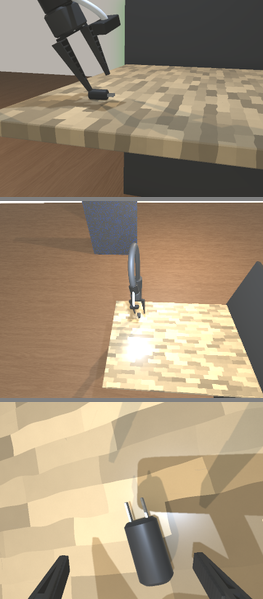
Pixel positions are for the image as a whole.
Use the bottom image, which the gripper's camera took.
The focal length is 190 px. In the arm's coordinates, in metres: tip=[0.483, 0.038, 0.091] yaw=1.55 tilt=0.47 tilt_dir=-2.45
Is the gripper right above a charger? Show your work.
Charger: at (147, 549)
Going straight down, the gripper lands at: (136, 553)
Error right in the image ≈ 0.008 m
Error up in the image ≈ 0.004 m
Image right, in the arm's axes = (cos(yaw), sin(yaw)) = (cos(1.55), sin(1.55)) = (0.021, 1.000)
Image up, in the arm's axes = (-sin(yaw), cos(yaw)) = (-1.000, 0.021)
Move = error right × image right + error up × image up = 0.008 × (0.021, 1.000) + 0.004 × (-1.000, 0.021) = (-0.004, 0.008) m
New position = tip + move = (0.483, 0.038) + (-0.004, 0.008) = (0.479, 0.046) m
Length of the move = √((-0.004)² + 0.008²) = 0.009 m
Lined up (within 0.02 m)? 0.009 < 0.02, so yes
